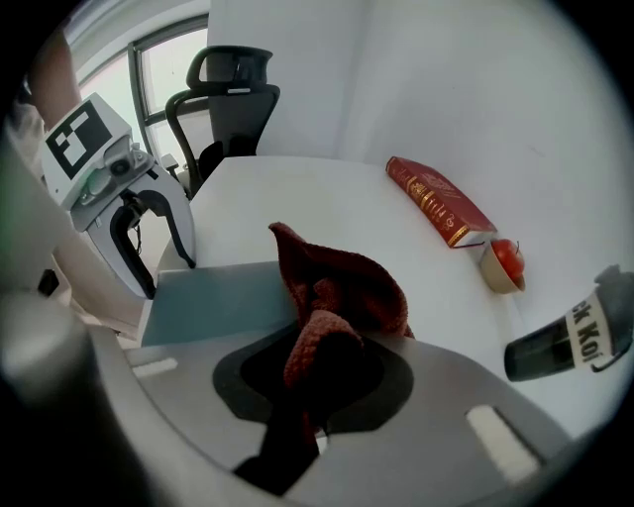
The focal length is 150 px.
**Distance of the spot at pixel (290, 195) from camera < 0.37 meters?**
yes

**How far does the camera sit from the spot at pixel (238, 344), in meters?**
0.101 meters

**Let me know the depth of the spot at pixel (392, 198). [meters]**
0.289 meters

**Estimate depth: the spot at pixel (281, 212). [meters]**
0.212 meters

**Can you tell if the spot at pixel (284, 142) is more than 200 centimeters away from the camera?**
no

